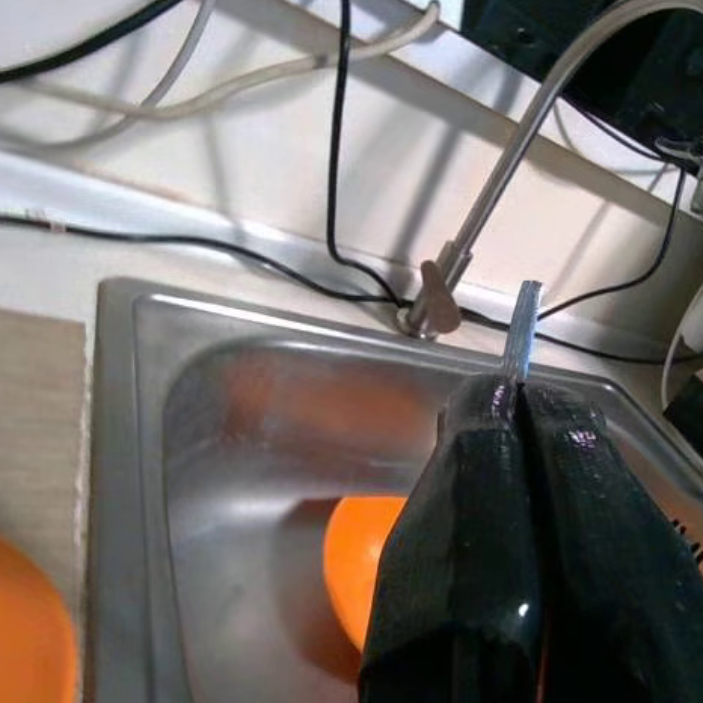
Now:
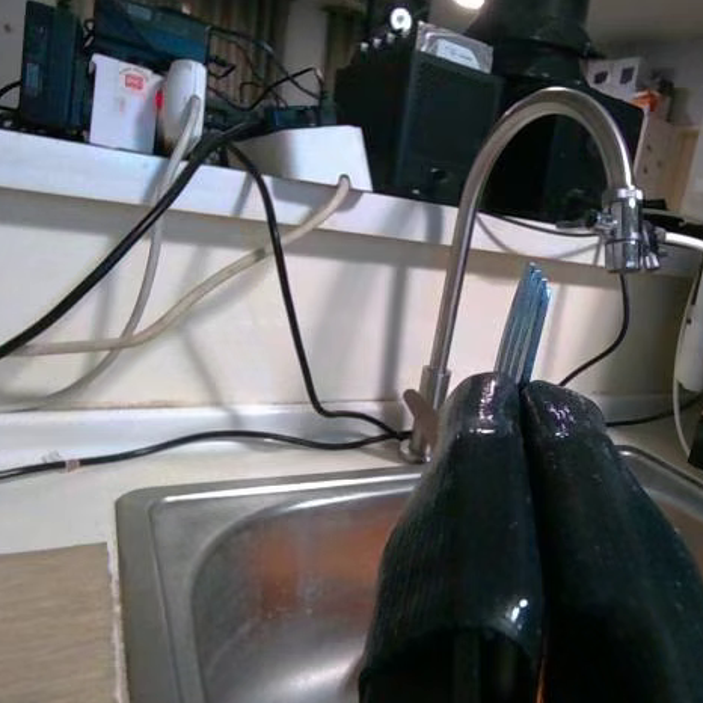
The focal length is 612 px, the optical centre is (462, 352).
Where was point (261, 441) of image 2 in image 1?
[259, 264]
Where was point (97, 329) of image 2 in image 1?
[115, 86]
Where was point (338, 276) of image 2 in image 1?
[389, 115]
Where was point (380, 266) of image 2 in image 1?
[435, 119]
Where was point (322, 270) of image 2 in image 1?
[374, 103]
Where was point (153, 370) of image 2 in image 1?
[165, 153]
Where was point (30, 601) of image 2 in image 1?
out of view
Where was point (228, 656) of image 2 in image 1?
[181, 468]
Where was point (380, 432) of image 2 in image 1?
[382, 292]
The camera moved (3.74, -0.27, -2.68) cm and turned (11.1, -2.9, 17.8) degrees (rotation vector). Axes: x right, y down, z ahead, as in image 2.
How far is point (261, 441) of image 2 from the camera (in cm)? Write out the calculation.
In image 1: (259, 264)
Lens distortion: small
With the camera's turn undone = (259, 264) rotated by (-11.1, 2.9, -17.8) degrees = (294, 442)
Parallax in x = 294 − 261 = 33 px
Pixels from centre = 294 − 462 = -168 px
Depth = (focal length × move right − pixels from centre × move ahead) / parallax = (612 × 3.74 − (-168) × (-2.68)) / 33 = (2288.88 − 450.24) / 33 = 1838.64 / 33 = 55.7 cm
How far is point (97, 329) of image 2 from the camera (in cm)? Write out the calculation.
In image 1: (115, 86)
Lens distortion: small
With the camera's turn undone = (115, 86) rotated by (-11.1, 2.9, -17.8) degrees = (127, 324)
Parallax in x = 127 − 97 = 30 px
Pixels from centre = 127 − 462 = -335 px
Depth = (focal length × move right − pixels from centre × move ahead) / parallax = (612 × 3.74 − (-335) × (-2.68)) / 30 = (2288.88 − 897.8) / 30 = 1391.08 / 30 = 46.4 cm
